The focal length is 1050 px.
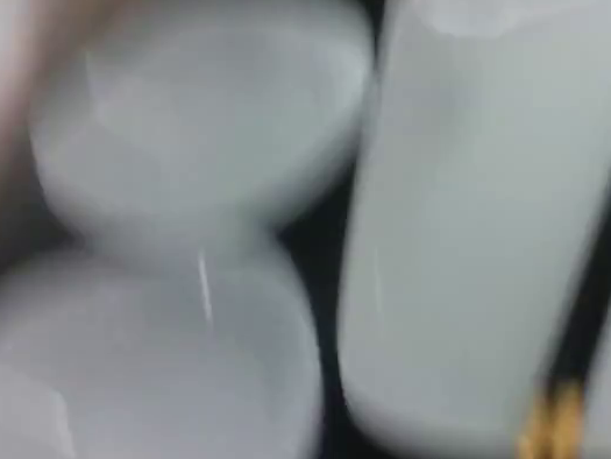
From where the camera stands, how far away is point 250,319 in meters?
0.37

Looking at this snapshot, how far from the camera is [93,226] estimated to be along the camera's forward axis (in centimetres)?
42.5

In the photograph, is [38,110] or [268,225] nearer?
[268,225]

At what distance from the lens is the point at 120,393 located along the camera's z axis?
381 millimetres

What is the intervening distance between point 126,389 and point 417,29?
17.4 centimetres

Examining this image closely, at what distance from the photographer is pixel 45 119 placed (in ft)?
1.58

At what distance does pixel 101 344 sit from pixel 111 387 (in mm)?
18

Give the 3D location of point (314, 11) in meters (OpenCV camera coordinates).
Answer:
(0.004, -0.090, 0.442)

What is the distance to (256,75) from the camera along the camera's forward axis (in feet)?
1.45

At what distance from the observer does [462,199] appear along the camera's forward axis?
369 millimetres

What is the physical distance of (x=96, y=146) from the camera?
446 millimetres

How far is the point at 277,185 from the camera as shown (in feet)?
1.34

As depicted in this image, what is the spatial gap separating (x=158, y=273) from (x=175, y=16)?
0.439 feet

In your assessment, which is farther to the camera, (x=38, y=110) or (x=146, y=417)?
(x=38, y=110)

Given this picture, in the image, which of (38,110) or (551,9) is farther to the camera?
(38,110)

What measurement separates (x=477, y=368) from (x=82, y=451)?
0.466ft

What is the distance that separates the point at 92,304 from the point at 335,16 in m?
0.15

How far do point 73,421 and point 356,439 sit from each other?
0.10 m

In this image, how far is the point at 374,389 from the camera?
0.34 metres

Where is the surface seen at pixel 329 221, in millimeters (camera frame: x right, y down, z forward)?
(9, -3, 390)

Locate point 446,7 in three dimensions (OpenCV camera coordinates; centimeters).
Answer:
(5.5, -8.7, 41.2)
